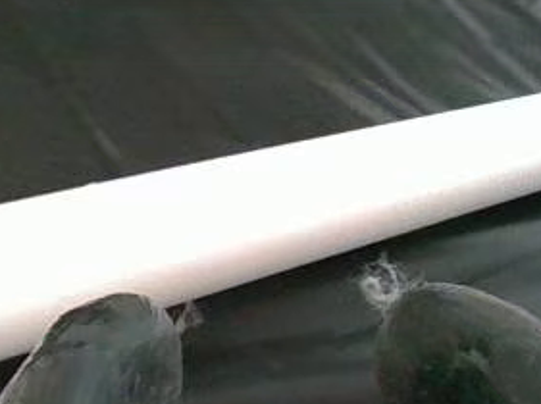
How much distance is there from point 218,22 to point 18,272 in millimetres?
208

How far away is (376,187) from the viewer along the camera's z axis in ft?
0.784

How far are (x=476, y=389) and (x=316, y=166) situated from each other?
164 millimetres

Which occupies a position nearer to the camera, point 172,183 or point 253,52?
point 172,183

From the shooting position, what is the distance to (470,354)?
0.246 feet

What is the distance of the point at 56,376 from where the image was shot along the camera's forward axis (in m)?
0.070

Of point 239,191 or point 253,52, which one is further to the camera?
point 253,52

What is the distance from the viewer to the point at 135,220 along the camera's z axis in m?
0.205

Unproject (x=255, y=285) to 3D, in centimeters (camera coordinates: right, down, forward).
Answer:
(-0.5, 2.6, 23.5)

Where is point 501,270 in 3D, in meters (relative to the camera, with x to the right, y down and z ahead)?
(0.075, 0.023, 0.259)

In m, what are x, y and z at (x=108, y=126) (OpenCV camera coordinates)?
(-0.061, -0.028, 0.297)

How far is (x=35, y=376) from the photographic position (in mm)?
71

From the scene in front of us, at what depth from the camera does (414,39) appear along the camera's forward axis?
370 mm

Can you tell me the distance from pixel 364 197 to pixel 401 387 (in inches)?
5.79

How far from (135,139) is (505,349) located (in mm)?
234

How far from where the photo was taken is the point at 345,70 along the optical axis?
0.345 metres

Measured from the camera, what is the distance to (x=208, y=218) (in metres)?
0.213

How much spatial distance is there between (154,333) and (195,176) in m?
0.135

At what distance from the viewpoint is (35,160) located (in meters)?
0.275
